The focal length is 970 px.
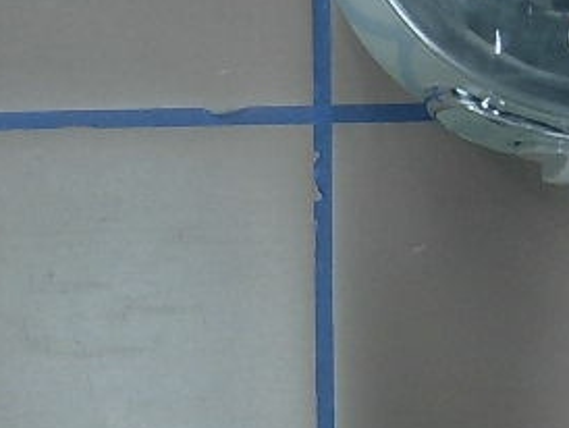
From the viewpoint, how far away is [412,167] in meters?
0.526

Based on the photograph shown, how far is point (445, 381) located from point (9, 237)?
9.97 inches

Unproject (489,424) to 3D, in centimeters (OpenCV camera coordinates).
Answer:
(11.3, 11.6, 53.5)

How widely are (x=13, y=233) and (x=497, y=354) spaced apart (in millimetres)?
274

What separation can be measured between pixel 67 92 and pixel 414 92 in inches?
7.46

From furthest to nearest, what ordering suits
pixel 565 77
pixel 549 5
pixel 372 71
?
pixel 372 71 > pixel 549 5 > pixel 565 77

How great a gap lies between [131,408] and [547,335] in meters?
0.233

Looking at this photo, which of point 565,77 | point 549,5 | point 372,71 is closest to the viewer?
point 565,77

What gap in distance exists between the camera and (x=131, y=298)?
53.6 cm

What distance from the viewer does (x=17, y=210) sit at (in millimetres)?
534

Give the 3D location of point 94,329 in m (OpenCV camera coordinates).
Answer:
(-0.106, 0.064, 0.538)

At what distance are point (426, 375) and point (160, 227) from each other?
167 mm

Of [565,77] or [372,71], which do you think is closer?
[565,77]

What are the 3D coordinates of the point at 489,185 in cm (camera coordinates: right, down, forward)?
(11.0, -1.5, 52.5)

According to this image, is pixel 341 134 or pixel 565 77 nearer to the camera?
pixel 565 77

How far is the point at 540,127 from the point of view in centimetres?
40.4

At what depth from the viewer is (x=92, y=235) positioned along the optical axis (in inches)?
21.03

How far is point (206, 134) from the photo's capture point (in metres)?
0.528

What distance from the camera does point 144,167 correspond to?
1.741ft

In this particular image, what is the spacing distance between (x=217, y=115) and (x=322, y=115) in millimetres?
57

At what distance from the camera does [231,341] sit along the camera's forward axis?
0.536 metres

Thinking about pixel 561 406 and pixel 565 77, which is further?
pixel 561 406

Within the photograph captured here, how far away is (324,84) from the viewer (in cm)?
52.4
